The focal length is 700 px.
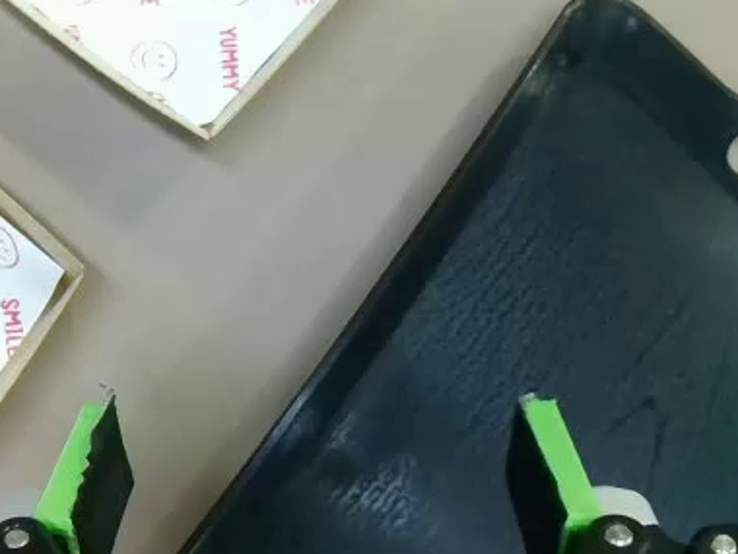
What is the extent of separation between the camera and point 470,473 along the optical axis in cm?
25.5

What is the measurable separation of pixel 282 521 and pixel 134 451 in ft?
0.189

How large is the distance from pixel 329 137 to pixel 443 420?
0.114m

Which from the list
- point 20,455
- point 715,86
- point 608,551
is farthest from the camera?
point 715,86

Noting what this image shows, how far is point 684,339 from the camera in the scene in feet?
0.927

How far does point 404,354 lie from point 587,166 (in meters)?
0.109

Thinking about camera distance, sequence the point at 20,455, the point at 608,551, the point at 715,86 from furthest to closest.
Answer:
the point at 715,86, the point at 20,455, the point at 608,551

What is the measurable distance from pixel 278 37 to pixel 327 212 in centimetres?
7.1

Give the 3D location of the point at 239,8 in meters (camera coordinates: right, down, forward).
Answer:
(-0.049, -0.104, 0.255)

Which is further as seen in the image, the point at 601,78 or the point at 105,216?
the point at 601,78

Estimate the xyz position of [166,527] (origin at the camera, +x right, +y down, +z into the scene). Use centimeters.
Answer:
(-7.1, 9.1, 23.5)

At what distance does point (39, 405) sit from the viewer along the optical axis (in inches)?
9.02

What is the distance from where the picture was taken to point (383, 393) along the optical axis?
0.250 m

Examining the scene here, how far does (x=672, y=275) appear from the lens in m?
0.284

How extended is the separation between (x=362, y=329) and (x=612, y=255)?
4.44 inches

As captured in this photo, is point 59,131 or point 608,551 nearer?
point 608,551

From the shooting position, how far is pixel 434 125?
271 millimetres

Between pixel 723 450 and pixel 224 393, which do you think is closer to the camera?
pixel 224 393

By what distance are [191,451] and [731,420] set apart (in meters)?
0.231

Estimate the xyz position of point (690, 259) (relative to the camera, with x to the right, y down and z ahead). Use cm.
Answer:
(14.1, -0.6, 28.7)

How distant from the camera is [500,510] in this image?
0.840 feet

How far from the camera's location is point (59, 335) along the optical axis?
233 mm

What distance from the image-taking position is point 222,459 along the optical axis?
0.794ft
